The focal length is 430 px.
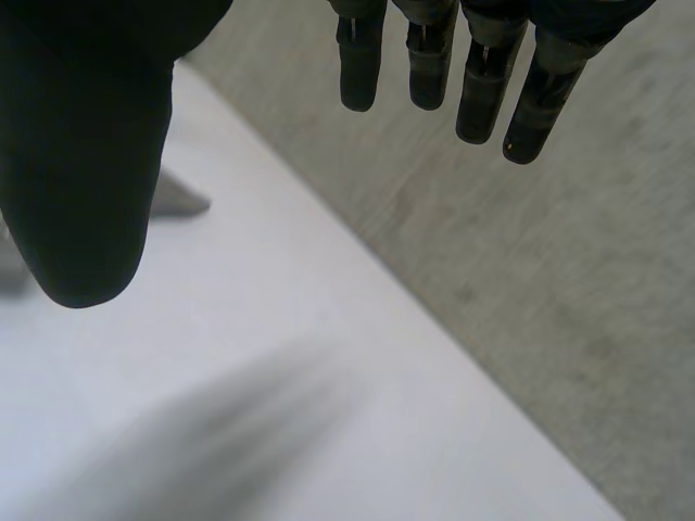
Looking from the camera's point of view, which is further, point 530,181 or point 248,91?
point 248,91

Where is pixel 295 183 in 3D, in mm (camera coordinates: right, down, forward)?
(-89, -136, 802)

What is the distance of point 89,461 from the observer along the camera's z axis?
1.004ft

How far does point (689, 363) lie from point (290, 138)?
0.724 metres

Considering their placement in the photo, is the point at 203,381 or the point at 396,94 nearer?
the point at 203,381

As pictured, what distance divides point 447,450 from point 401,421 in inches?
2.61

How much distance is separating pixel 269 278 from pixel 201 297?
0.362ft

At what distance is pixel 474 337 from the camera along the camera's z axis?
27.61 inches

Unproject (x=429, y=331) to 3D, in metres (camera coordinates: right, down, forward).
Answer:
(0.139, 0.121, 0.692)

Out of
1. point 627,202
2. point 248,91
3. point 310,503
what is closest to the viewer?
point 310,503

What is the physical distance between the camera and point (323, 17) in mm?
766

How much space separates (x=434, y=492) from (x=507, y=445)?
18.2 cm

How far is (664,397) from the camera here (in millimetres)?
581

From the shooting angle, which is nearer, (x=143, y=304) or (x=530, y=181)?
(x=143, y=304)

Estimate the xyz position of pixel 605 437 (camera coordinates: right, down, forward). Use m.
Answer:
(0.385, 0.267, 0.623)

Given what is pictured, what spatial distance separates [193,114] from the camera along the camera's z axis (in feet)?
2.506

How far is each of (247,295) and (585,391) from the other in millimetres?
512

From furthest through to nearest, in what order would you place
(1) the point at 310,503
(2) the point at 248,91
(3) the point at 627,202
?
(2) the point at 248,91
(3) the point at 627,202
(1) the point at 310,503

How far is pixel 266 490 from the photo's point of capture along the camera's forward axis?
361 millimetres

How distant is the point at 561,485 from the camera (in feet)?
1.913

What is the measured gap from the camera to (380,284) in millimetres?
708

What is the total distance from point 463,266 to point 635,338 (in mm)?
256

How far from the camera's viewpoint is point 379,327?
622 millimetres
